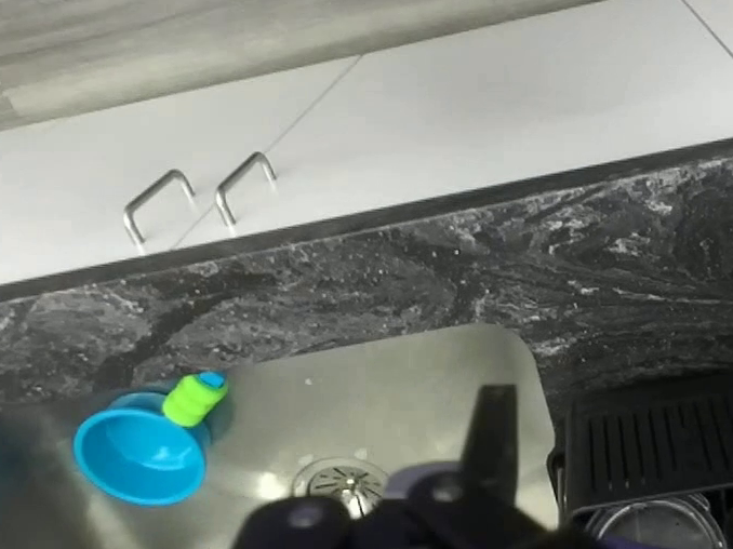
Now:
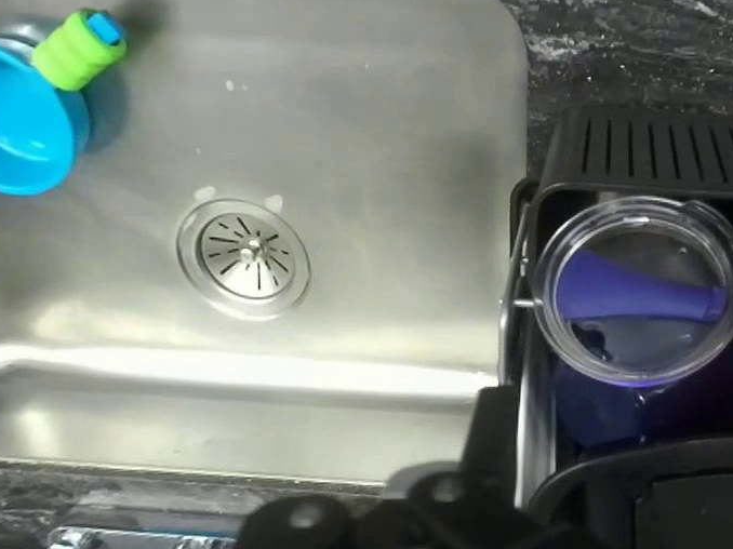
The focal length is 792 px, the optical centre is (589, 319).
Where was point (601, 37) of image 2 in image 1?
[584, 332]
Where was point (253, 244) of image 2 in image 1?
[350, 482]
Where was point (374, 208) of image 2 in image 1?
[439, 439]
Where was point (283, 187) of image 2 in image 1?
[365, 441]
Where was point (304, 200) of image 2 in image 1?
[383, 447]
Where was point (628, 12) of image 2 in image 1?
[599, 313]
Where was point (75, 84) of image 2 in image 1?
[196, 421]
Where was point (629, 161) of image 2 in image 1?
[624, 466]
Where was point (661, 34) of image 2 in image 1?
[627, 320]
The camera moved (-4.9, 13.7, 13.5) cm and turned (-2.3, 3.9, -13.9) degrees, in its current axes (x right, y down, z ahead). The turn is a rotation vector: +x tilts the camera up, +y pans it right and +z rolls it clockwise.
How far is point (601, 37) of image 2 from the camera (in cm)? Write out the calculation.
Match in image 1: (584, 332)
Lens distortion: small
Corrected for the turn = (584, 332) rotated by (2.3, -3.9, 13.9) degrees = (531, 292)
Disparity in y = 292 − 37 = 255 px
Pixels from centre = 292 − 319 = -27 px
Depth = (focal length × move down − pixels from centre × move ahead) / disparity = (792 × 13.7 − (-27) × 13.5) / 255 = (10850.4 − (-364.5)) / 255 = 11214.9 / 255 = 44.0 cm
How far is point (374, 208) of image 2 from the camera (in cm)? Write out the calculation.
Match in image 1: (439, 439)
Lens distortion: small
Corrected for the turn = (439, 439) rotated by (2.3, -3.9, 13.9) degrees = (363, 362)
Disparity in y = 362 − 208 = 154 px
Pixels from centre = 362 − 319 = 43 px
Depth = (focal length × move down − pixels from centre × move ahead) / disparity = (792 × 13.7 − 43 × 13.5) / 154 = (10850.4 − 580.5) / 154 = 10269.9 / 154 = 66.7 cm
